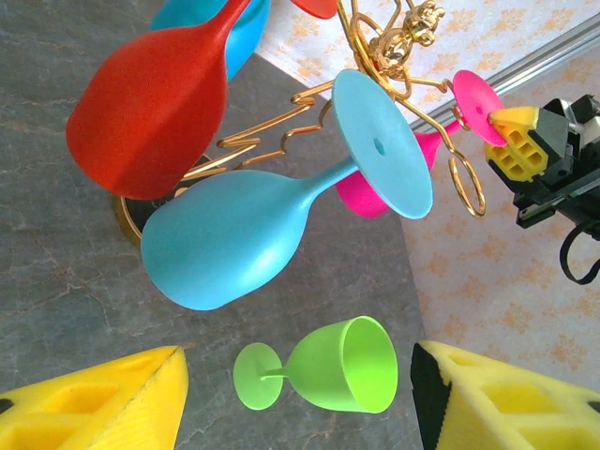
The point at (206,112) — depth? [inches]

roughly 8.5 in

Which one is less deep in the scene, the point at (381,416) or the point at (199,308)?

the point at (199,308)

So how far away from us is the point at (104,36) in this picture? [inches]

roughly 17.9 in

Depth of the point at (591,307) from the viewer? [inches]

roughly 24.9 in

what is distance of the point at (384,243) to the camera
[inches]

roughly 30.3 in

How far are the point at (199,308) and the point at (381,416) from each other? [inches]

roughly 17.6 in

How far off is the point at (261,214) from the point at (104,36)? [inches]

roughly 16.0 in

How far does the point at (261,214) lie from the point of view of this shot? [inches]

roughly 7.9 in

